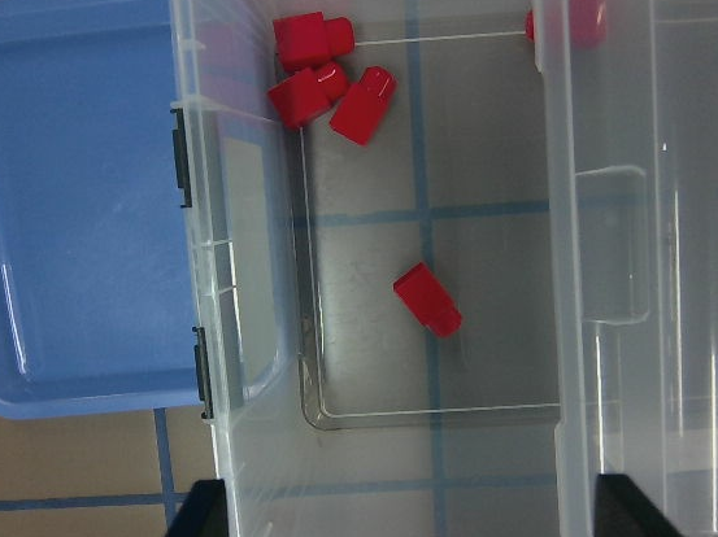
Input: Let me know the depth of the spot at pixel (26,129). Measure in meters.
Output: 0.473 meters
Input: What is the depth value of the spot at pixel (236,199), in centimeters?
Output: 35.2 centimeters
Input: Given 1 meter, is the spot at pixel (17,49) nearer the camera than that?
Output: yes
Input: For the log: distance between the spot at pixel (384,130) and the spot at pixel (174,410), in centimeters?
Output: 28.6 centimeters
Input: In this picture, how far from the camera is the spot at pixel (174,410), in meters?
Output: 0.500 meters
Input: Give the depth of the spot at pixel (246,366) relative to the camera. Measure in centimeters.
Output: 35.6 centimeters
